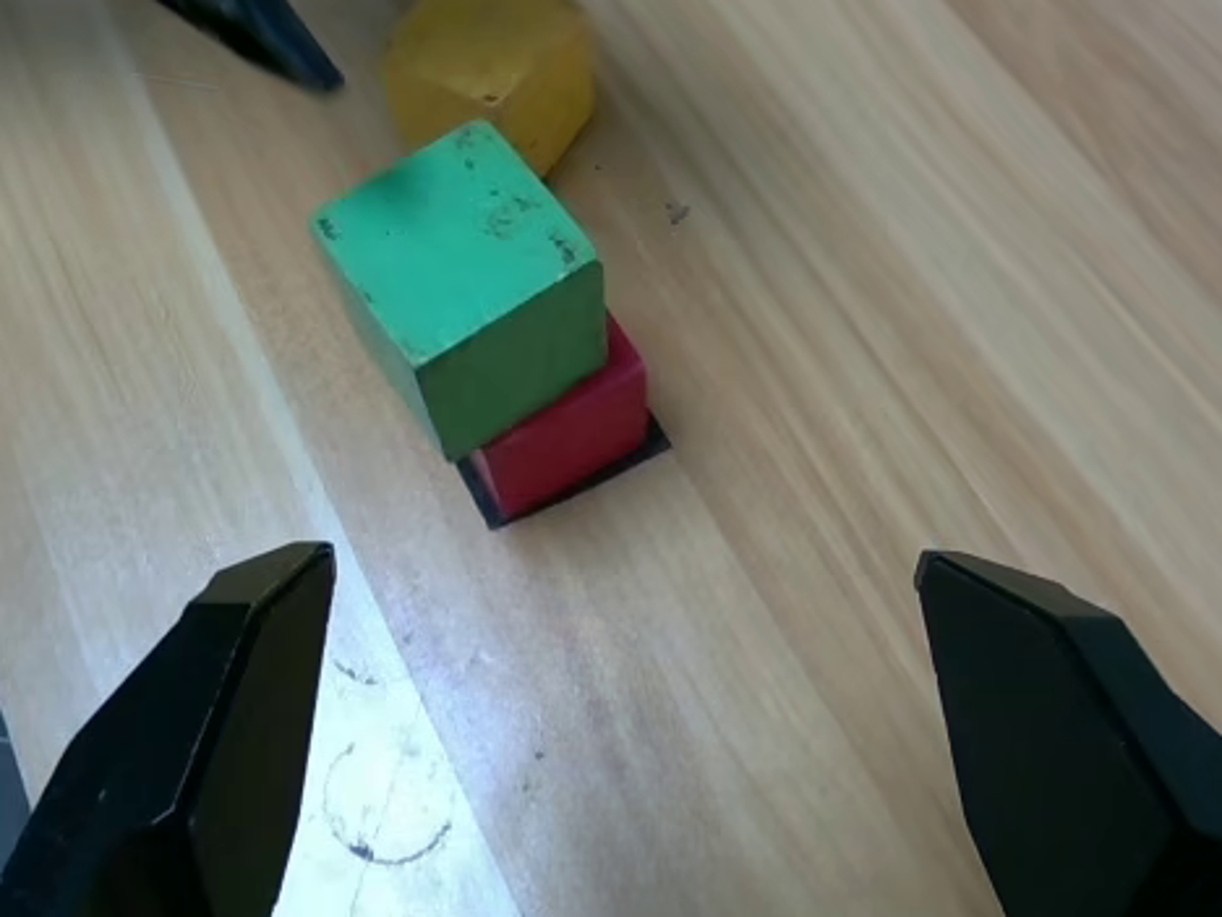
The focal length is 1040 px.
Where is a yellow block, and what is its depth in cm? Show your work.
Position in the image: (489, 64)
Endpoints: (389, 42), (596, 85)
Size in the image = √((596 - 389)² + (85 - 42)²) = 211 px
Physical size ≈ 5.7 cm
Depth = focal length · physical size / size in the image = 1040 · 5.7 / 211 = 28.1 cm
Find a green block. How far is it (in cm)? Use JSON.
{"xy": [463, 280], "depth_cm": 18.8}
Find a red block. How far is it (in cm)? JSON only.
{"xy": [567, 429], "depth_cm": 22.7}
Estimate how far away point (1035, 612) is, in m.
0.102
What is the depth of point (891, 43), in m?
0.294
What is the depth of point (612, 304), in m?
0.271
